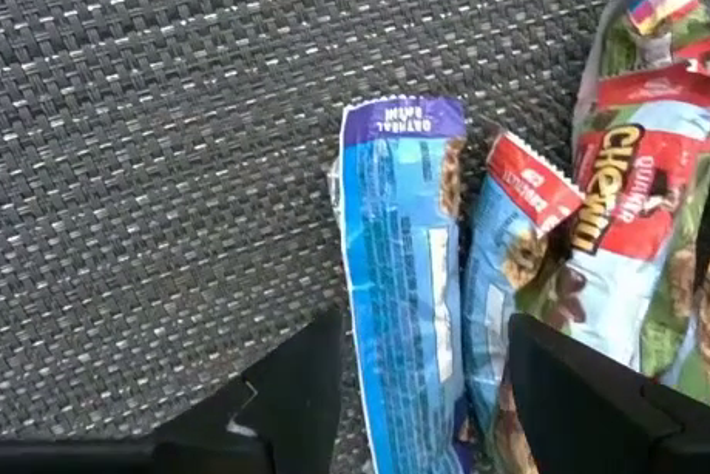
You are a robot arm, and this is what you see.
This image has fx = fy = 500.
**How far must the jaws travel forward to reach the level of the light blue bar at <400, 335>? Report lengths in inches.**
0.7

